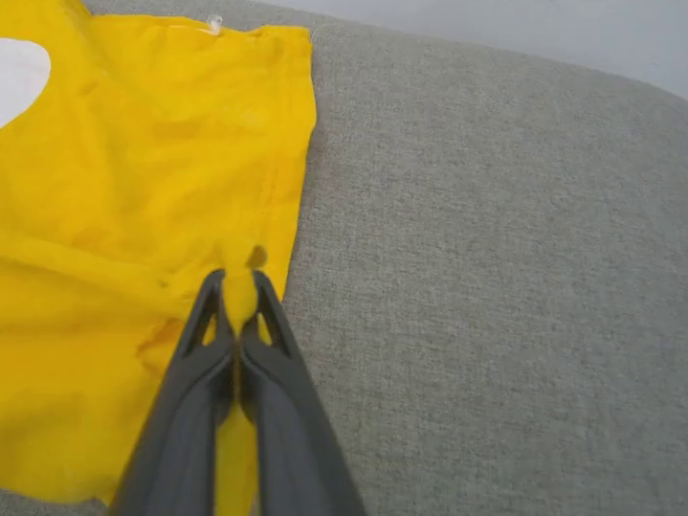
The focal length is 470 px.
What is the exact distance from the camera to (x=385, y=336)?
7.43 inches

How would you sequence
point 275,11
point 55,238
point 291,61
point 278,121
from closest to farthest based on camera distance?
point 55,238 < point 278,121 < point 291,61 < point 275,11

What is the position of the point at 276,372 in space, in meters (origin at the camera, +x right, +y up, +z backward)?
(-0.011, -0.018, -0.075)

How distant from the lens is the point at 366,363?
0.594 feet

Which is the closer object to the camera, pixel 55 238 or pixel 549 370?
pixel 55 238

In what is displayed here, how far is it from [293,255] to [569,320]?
117 mm

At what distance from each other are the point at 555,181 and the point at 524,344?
0.342 feet

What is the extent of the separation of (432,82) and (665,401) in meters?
0.196

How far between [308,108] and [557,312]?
14.3 centimetres

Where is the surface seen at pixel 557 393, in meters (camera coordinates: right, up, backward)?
(0.077, -0.050, -0.199)

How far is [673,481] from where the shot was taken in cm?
19.7

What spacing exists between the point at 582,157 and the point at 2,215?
0.967ft

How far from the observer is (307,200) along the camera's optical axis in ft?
0.697

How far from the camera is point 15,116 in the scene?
18.6 centimetres

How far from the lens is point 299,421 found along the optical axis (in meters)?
0.067

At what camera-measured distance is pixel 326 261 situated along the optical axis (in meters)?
0.198

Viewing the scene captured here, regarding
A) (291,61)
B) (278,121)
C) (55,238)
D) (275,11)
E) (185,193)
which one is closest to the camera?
(55,238)

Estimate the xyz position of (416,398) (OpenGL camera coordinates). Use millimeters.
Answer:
(24, -49, -181)

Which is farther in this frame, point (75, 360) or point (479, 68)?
point (479, 68)

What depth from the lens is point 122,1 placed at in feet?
0.902

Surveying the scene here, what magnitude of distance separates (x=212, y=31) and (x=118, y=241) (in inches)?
6.17

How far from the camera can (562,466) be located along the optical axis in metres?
0.186
